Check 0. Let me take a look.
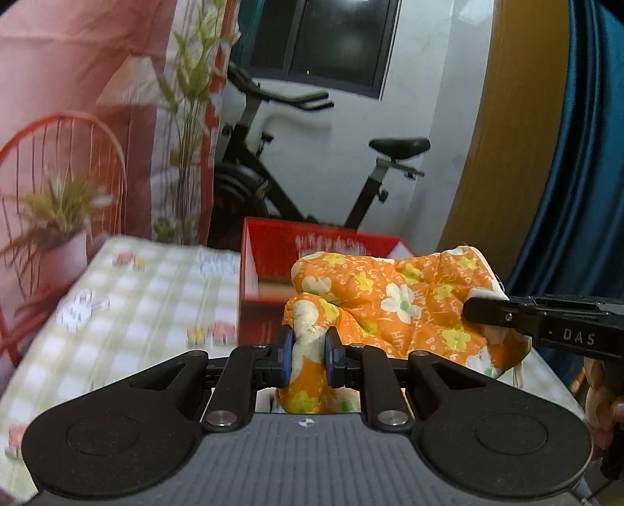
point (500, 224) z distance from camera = 79.7 centimeters
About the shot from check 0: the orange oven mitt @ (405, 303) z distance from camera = 20.1 centimeters
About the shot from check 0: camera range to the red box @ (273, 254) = 52.6 centimeters
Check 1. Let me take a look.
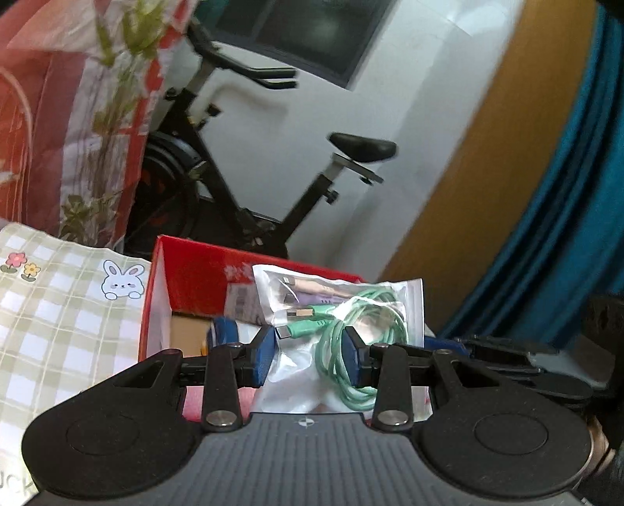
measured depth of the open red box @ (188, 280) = 35.4 centimeters
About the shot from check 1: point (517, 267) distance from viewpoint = 77.1 centimeters
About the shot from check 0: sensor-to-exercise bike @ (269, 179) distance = 117.9 centimeters
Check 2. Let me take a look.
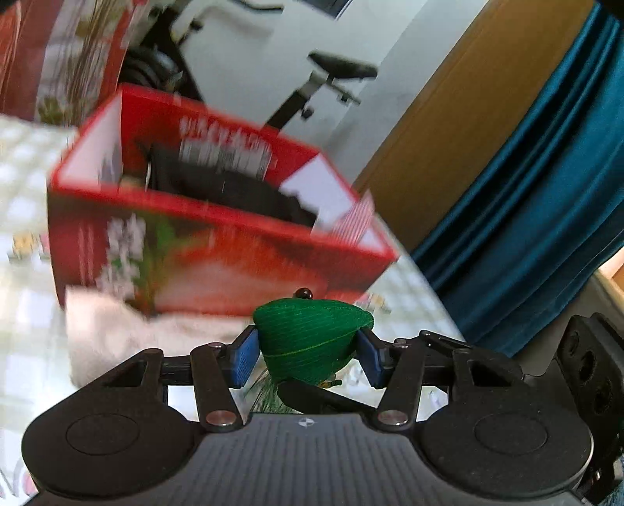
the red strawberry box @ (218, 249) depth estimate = 19.9 centimeters
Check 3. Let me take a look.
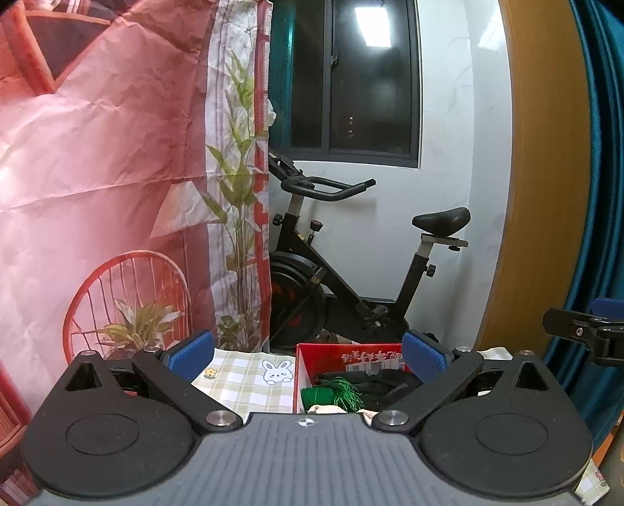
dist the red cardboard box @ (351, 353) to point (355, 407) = 14.3 centimeters
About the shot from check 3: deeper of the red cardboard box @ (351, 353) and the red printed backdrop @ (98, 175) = the red cardboard box
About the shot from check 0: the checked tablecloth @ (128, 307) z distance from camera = 41.1 centimeters
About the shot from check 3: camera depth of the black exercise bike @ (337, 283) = 129.5 centimeters
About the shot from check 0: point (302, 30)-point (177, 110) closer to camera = point (177, 110)
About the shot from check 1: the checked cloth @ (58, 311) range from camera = 27.7 centimeters
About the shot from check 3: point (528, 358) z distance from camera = 7.3 centimeters
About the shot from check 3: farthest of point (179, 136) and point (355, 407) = point (179, 136)
